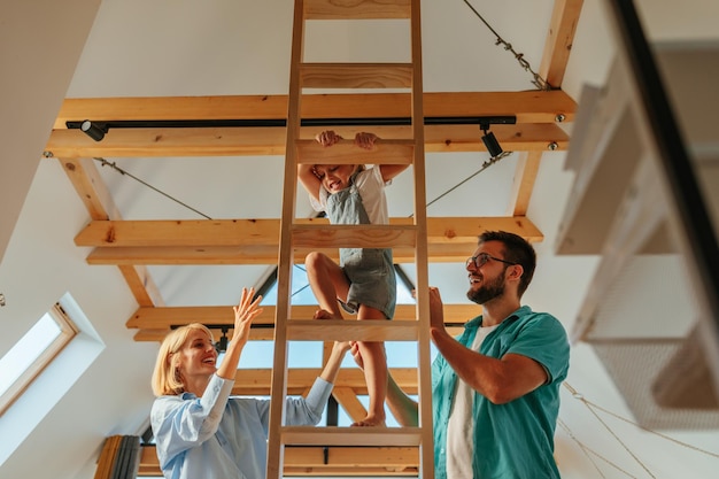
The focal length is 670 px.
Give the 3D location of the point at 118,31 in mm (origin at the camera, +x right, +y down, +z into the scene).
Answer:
(-1158, -1001, 3236)

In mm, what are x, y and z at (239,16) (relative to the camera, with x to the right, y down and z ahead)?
(-633, -1175, 3545)

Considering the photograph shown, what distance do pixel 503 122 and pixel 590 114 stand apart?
2.58 m

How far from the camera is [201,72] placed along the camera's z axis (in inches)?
147

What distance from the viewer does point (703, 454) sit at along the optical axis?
3.62 meters

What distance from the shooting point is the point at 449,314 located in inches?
200

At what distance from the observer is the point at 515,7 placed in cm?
323

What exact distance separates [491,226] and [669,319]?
3.63m

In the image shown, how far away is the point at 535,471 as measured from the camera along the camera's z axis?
67.9 inches

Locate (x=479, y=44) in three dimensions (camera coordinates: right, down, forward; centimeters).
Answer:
(63, -102, 351)

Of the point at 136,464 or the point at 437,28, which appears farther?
the point at 136,464

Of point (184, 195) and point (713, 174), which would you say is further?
point (184, 195)

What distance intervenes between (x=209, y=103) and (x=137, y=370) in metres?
3.08

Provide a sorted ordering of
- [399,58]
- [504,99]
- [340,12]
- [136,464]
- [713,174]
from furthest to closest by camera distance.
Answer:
[136,464]
[399,58]
[504,99]
[340,12]
[713,174]

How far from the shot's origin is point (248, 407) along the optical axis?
2.33m

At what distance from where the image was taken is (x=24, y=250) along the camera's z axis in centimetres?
364

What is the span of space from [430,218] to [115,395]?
3.01 metres

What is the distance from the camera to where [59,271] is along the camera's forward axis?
4023mm

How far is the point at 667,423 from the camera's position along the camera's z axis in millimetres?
634

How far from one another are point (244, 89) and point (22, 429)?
2765 mm

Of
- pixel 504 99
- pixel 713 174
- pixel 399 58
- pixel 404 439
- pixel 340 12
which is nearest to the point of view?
pixel 713 174

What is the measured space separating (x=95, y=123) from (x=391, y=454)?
4062 mm

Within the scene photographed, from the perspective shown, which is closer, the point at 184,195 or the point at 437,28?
the point at 437,28
